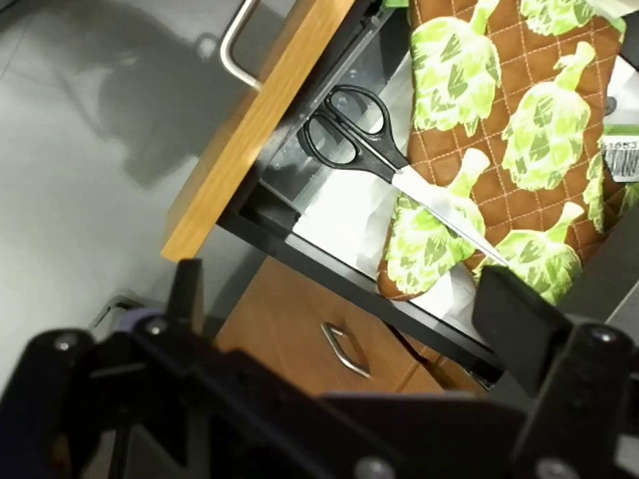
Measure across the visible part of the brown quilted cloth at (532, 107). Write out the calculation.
Real size ≈ 12.7 cm
Opposite edges: (479, 206), (576, 28)
Apparent size = sqrt((576 - 479)^2 + (206 - 28)^2) = 203 px
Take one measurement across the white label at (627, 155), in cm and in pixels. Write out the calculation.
Real size ≈ 3.4 cm
Opposite edges: (627, 136), (627, 182)
Apparent size = 182 - 136 = 46 px
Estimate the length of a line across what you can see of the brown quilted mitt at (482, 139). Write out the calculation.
Real size ≈ 13.1 cm
Opposite edges: (409, 138), (598, 141)
Apparent size = sqrt((598 - 409)^2 + (141 - 138)^2) = 189 px
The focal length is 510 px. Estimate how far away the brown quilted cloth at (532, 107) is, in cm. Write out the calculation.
Depth = focal length * real size / apparent size = 510 * 12.7 / 203 = 31.9 cm
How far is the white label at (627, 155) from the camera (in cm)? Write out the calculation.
Depth = focal length * real size / apparent size = 510 * 3.4 / 46 = 37.7 cm
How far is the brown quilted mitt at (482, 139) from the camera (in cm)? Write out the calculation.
Depth = focal length * real size / apparent size = 510 * 13.1 / 189 = 35.3 cm
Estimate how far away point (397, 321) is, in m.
0.387
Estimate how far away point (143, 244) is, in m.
1.203
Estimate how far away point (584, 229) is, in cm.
35.7
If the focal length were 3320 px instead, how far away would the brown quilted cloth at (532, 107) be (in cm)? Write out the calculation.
Depth = focal length * real size / apparent size = 3320 * 12.7 / 203 = 207.7 cm
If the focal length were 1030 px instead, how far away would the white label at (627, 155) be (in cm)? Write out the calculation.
Depth = focal length * real size / apparent size = 1030 * 3.4 / 46 = 76.1 cm
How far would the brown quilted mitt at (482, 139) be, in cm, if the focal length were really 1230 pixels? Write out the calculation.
Depth = focal length * real size / apparent size = 1230 * 13.1 / 189 = 85.3 cm
